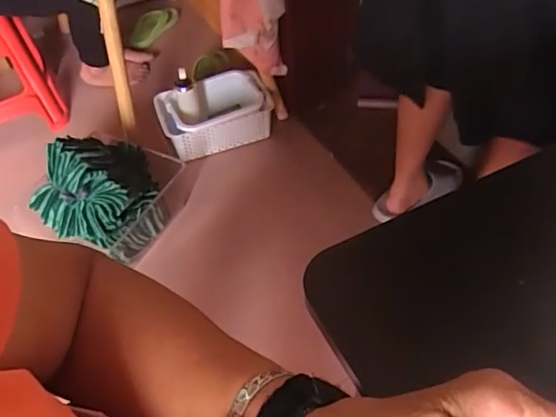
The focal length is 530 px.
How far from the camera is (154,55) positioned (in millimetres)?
1857

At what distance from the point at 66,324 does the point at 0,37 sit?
1.34 metres

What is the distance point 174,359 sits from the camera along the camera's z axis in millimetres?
275

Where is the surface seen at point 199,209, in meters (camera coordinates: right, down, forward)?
(-0.209, 0.003, 1.406)

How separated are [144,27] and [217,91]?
0.61m

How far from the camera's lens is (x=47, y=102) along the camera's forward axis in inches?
61.53

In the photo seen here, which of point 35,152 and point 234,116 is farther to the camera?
point 35,152

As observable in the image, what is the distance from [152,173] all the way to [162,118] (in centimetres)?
20.9

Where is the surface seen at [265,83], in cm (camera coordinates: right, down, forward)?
(-3.8, -36.4, 153.2)

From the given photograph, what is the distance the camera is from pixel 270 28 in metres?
1.35

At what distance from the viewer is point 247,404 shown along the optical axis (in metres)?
0.24

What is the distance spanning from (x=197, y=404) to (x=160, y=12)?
1.92 metres

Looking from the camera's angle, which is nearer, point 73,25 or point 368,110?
point 73,25

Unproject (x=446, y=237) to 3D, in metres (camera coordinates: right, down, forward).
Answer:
(0.127, 0.022, 0.398)

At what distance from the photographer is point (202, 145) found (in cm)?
147.0

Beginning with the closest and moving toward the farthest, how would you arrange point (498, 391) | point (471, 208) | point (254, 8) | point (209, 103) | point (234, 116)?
1. point (498, 391)
2. point (471, 208)
3. point (254, 8)
4. point (234, 116)
5. point (209, 103)

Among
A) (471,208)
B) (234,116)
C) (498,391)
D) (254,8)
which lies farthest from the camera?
(234,116)

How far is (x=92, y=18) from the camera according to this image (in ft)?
4.42

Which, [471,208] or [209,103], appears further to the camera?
[209,103]

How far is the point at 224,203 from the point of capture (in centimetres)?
143.9

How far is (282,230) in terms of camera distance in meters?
1.39

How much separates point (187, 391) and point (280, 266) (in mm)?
1057

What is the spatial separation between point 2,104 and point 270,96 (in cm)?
77.6
